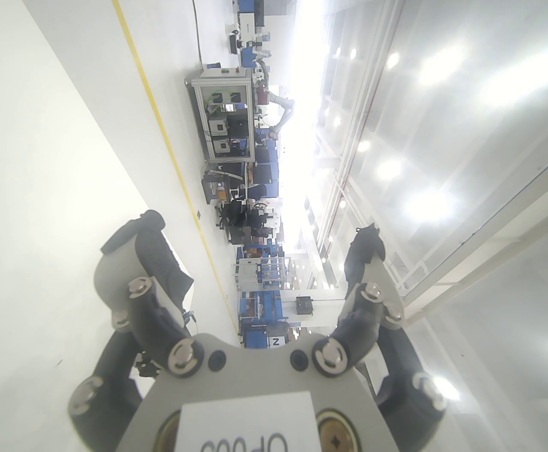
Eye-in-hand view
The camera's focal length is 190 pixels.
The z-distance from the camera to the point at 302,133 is 5.39 m.
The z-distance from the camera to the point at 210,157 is 3.33 m.
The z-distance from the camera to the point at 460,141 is 3.04 m.
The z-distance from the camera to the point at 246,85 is 2.73 m.
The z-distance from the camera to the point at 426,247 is 3.92 m.
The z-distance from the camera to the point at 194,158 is 2.87 m.
